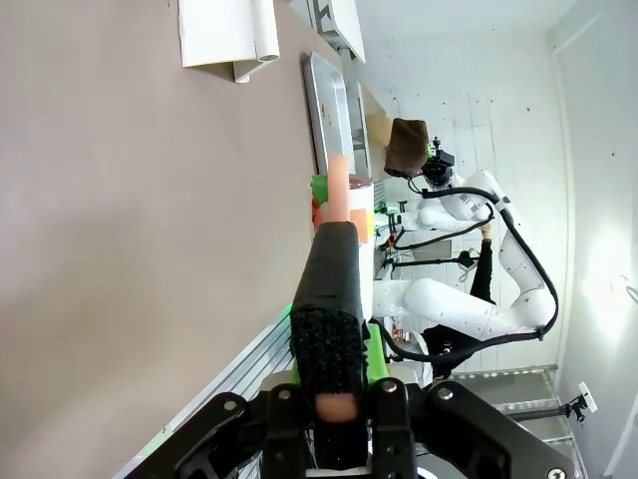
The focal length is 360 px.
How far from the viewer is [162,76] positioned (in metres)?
0.311

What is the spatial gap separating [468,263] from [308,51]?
227.0 cm

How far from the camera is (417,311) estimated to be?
100.4 centimetres

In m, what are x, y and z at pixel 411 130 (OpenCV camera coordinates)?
(0.216, -0.325, 0.859)

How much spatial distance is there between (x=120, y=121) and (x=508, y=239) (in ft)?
3.446

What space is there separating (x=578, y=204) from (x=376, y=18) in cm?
312.3

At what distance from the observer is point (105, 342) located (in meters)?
0.244

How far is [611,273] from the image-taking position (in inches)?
106.13

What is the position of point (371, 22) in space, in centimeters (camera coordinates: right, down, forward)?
(52.5, -272.7, 353.9)

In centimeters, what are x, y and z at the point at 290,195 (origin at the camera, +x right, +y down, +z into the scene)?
(-6.2, -11.1, 62.6)

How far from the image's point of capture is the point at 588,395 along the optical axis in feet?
1.851

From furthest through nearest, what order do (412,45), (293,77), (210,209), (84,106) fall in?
(412,45)
(293,77)
(210,209)
(84,106)

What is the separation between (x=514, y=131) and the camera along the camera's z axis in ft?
11.848

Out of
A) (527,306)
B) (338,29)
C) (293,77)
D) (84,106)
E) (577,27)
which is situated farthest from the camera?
(577,27)

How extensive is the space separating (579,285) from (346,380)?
4.539m

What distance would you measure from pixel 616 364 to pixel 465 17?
392.3cm

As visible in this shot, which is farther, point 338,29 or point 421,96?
point 421,96

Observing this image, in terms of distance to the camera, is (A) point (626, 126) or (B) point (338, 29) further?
(A) point (626, 126)

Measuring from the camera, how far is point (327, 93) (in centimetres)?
90.2

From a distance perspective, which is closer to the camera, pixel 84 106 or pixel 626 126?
pixel 84 106

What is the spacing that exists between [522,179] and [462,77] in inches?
54.41

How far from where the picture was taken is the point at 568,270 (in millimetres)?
3761

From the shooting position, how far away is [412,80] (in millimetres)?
3819
